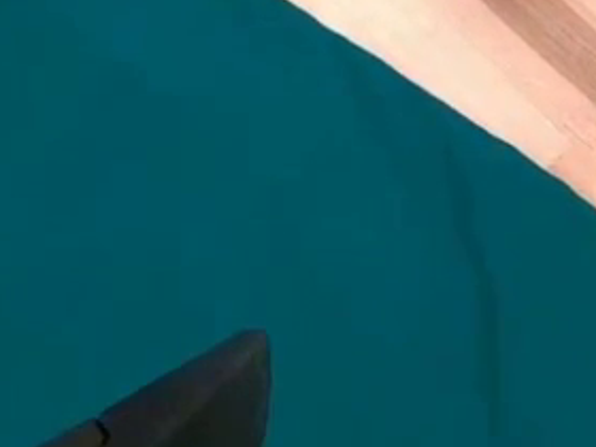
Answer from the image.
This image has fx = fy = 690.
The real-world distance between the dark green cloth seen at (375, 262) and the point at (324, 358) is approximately 4.5 centimeters.
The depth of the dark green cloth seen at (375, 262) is 29.0 centimeters.
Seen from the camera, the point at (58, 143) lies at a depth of 33.1 centimeters.
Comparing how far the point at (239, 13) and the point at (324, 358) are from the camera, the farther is the point at (239, 13).
